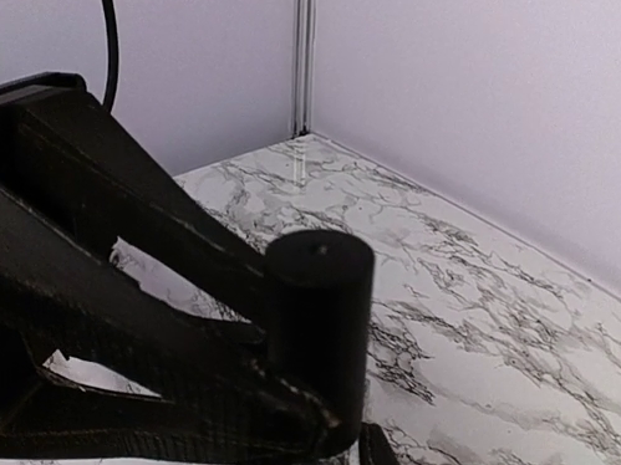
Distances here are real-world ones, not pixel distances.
Prompt: How far would I have to move to get from point [563, 25] to point [454, 159] in a straight line? A rough figure will do.
Response: 0.28 meters

Prompt: Where along the depth axis is point [417, 208], counting from the camera? A rough figure will do.
Response: 0.65 meters

Prompt: depth check: point [505, 367] vs point [345, 4], which is farther
Response: point [345, 4]

Prompt: Point [75, 85] nearer to the lens than point [454, 159]? Yes or no?
Response: yes

Prompt: What's the camera's distance to point [592, 284]? A rough figure will do.
Response: 0.51 meters

